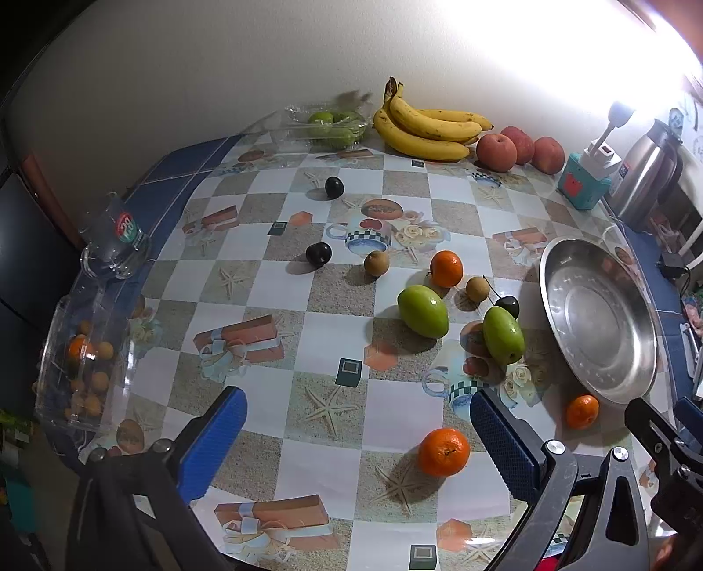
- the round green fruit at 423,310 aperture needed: 3.7 cm
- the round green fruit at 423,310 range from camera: 22.4 cm
